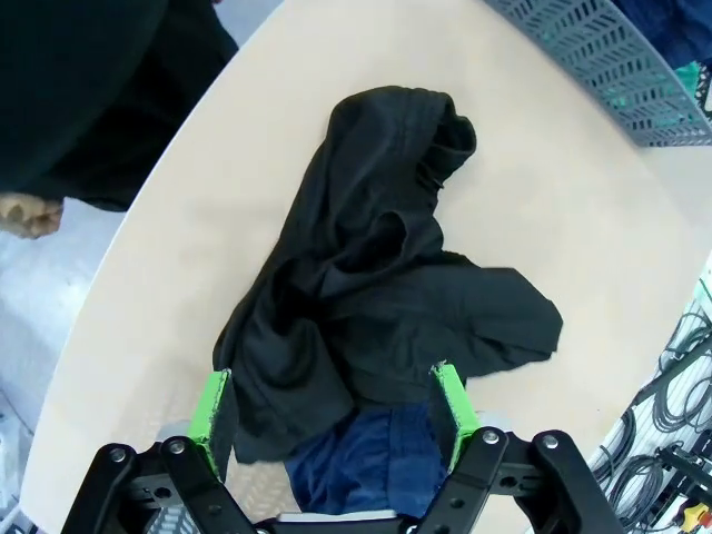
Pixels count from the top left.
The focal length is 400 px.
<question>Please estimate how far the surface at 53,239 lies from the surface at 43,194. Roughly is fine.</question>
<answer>99 cm.</answer>
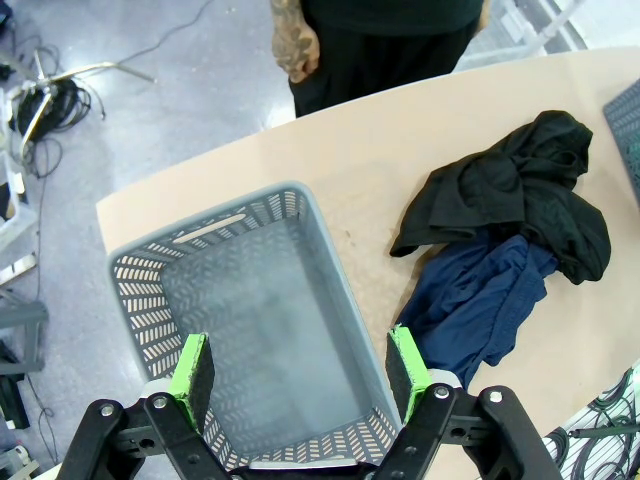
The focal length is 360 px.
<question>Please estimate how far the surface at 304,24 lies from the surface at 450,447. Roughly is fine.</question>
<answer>69 cm.</answer>
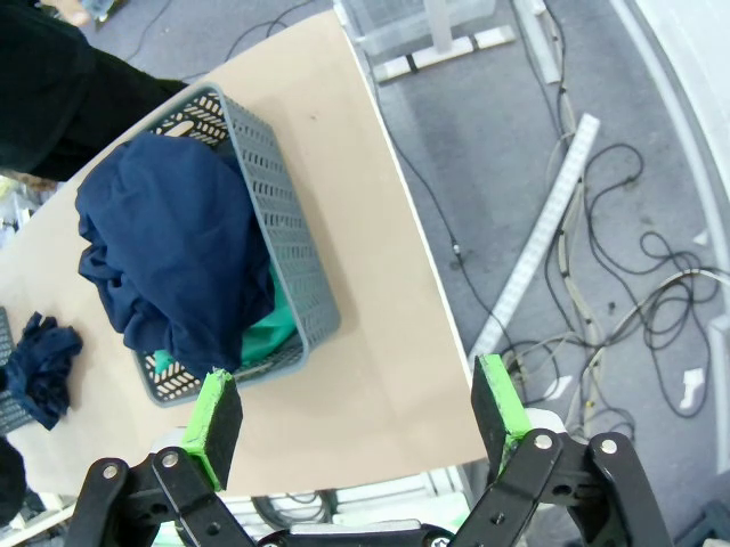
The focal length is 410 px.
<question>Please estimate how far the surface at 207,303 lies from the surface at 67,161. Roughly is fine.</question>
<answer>68 cm.</answer>
